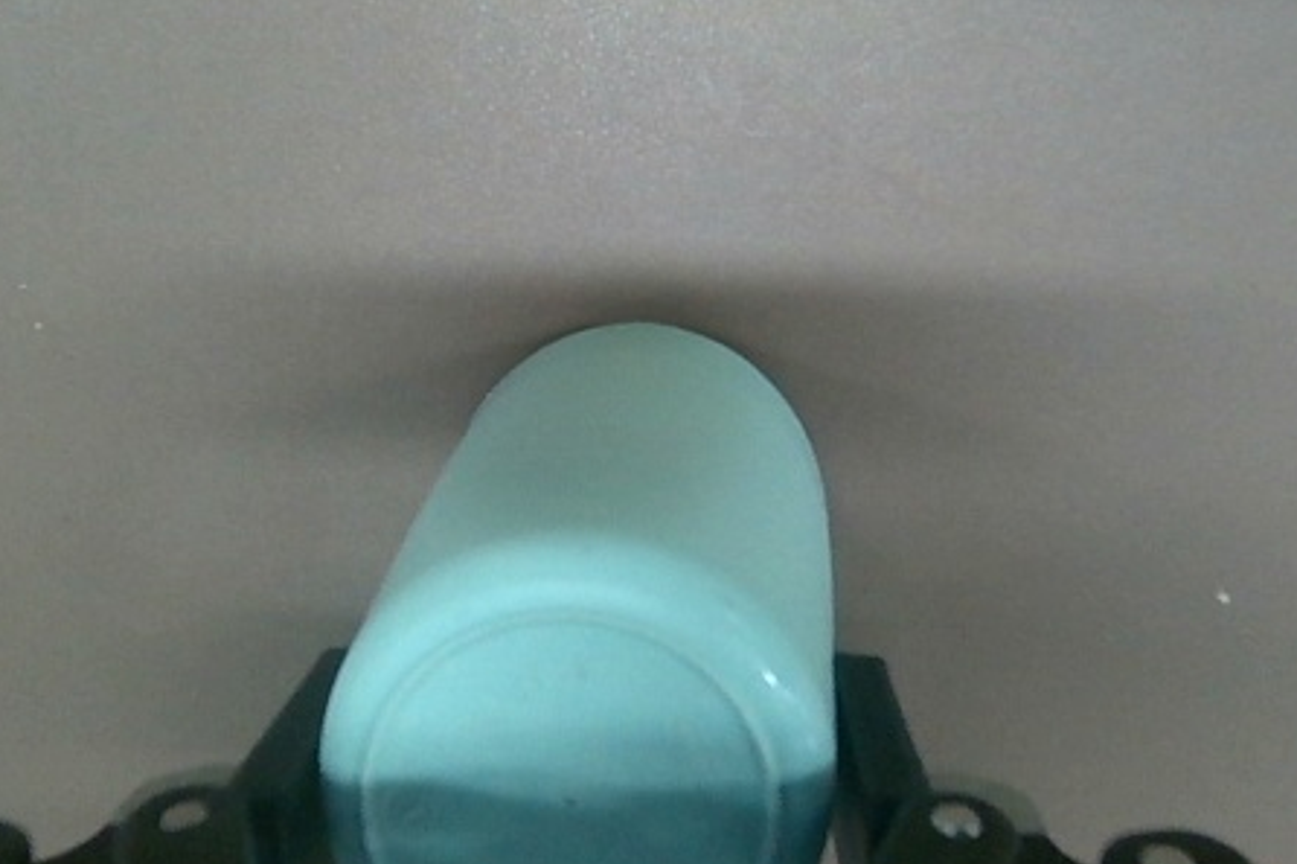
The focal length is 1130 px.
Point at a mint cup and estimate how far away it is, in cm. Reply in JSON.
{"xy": [577, 731], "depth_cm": 11.7}
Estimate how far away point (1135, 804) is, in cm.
20.2
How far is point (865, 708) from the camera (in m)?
0.138
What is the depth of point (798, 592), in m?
0.132
